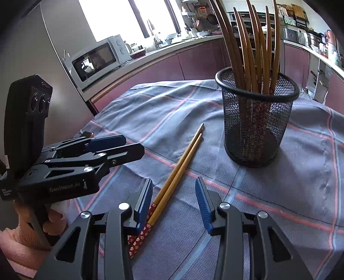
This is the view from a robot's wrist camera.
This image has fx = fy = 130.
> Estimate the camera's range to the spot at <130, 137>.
Approx. 24.8 cm.
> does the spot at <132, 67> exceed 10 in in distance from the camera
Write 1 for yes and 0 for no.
1
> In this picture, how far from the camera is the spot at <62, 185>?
Approx. 6.6 cm.
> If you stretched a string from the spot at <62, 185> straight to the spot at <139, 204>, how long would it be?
Approx. 5.8 cm.
